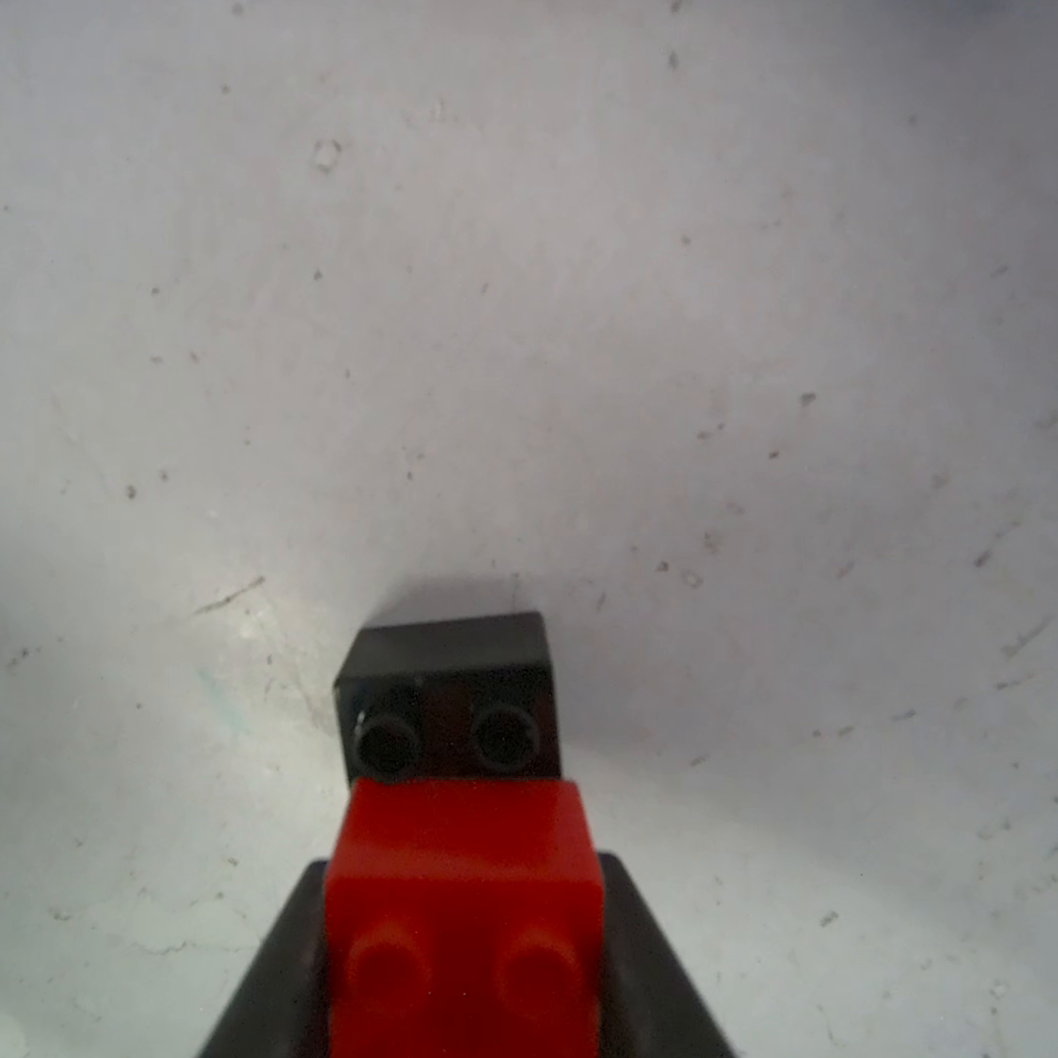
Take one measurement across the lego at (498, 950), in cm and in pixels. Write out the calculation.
Physical span ≈ 3.1 cm
Edge pixels: (329, 950), (600, 950)
Span in the image = 600 - 329 = 271 px
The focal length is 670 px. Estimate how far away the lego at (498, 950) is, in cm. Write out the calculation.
Distance = focal length × physical span / span in the image = 670 × 3.1 / 271 = 7.7 cm
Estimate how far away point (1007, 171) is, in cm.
9.3
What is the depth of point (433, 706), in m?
0.09
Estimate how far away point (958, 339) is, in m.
0.10
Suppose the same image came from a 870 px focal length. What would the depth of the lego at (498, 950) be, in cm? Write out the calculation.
Distance = focal length × physical span / span in the image = 870 × 3.1 / 271 = 10.0 cm
